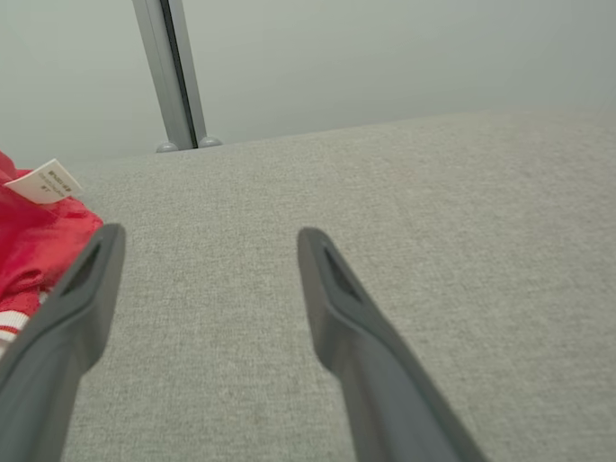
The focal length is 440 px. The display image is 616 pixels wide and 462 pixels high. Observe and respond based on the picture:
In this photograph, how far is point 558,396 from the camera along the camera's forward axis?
187 millimetres

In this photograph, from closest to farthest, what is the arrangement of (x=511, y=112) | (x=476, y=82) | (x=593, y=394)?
(x=593, y=394) < (x=511, y=112) < (x=476, y=82)

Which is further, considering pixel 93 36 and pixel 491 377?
pixel 93 36

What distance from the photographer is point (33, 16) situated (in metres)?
0.531

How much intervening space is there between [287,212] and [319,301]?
7.86 inches

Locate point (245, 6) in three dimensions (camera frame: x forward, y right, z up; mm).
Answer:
(570, -81, 301)

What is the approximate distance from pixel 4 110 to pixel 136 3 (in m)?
0.275

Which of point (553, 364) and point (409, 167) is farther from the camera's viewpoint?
point (409, 167)

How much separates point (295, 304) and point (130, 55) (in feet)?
1.721

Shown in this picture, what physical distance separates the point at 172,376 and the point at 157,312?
1.56 inches

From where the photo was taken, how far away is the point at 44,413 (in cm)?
5.8

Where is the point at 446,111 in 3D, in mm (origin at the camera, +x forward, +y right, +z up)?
(699, 202, 179)

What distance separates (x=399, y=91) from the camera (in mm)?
671

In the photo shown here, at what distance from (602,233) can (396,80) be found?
45.4 cm

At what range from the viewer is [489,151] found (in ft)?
1.138

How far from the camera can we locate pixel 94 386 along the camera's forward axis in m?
0.183

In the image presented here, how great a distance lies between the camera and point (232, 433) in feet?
0.558

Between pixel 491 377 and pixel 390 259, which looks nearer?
pixel 491 377

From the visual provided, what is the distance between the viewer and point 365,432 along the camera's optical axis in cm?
7.1

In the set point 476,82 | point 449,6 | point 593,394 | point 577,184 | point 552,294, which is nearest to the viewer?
point 593,394

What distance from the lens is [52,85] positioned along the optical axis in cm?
59.0

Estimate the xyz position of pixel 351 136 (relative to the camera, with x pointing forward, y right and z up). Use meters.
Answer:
(0.396, 0.036, 0.084)

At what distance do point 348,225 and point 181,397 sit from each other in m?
0.141
